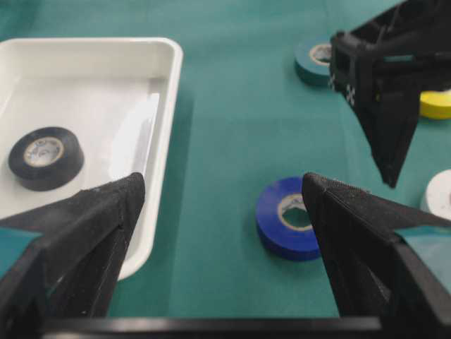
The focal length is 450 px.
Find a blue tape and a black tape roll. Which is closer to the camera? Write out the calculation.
Blue tape: pixel (293, 244), depth ~ 36.8 cm
Black tape roll: pixel (46, 159), depth ~ 43.7 cm
Compare the depths: 36.8 < 43.7
Closer to the camera: blue tape
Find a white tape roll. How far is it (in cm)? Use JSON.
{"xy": [435, 203], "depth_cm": 38.9}
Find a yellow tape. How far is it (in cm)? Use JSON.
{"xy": [434, 102], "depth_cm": 46.4}
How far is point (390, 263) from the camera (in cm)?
9.7
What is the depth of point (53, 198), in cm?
42.7
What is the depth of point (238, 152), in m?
0.456
